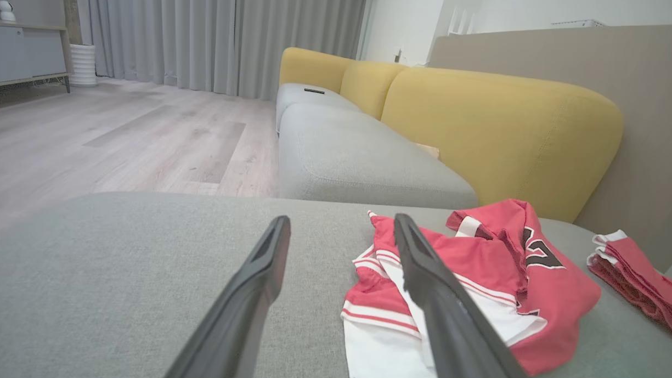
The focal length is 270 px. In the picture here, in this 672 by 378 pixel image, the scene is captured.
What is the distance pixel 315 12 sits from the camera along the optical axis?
3.295m

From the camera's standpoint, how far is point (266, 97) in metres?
3.598

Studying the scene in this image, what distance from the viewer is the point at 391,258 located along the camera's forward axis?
29.8cm

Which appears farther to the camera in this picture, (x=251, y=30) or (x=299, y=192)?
(x=251, y=30)

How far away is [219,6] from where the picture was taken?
3.063 metres

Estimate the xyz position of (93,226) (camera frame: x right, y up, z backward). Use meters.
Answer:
(-0.292, -0.045, -0.314)

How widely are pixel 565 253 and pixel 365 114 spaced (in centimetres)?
127.8

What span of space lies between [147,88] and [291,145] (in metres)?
2.970

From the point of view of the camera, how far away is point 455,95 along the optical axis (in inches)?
40.89

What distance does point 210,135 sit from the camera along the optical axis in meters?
1.858

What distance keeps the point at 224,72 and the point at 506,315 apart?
12.479 feet

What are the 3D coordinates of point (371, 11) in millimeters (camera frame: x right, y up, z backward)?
(404, 2018, -3075)

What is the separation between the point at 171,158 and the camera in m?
1.405

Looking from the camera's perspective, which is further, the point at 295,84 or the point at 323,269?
the point at 295,84

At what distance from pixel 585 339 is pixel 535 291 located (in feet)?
0.278

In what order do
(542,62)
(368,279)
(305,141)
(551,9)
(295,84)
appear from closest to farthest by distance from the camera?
(368,279) < (305,141) < (542,62) < (551,9) < (295,84)

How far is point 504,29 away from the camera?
1540 millimetres
